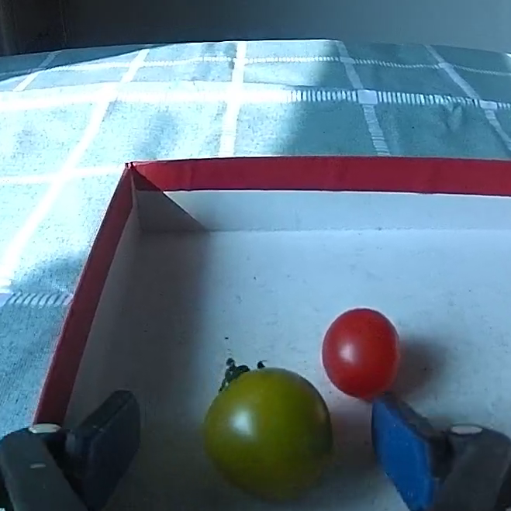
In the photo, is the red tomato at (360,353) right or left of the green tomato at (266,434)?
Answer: right
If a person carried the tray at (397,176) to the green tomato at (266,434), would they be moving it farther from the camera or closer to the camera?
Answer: closer
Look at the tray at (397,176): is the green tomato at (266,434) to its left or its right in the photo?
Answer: left
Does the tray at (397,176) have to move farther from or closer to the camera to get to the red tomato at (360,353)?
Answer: closer
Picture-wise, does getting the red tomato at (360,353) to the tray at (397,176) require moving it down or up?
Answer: up
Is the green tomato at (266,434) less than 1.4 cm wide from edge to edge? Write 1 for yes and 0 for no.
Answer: 0
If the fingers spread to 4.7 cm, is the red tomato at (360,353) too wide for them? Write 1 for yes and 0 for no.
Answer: 0
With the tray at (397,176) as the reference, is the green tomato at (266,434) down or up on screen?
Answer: down
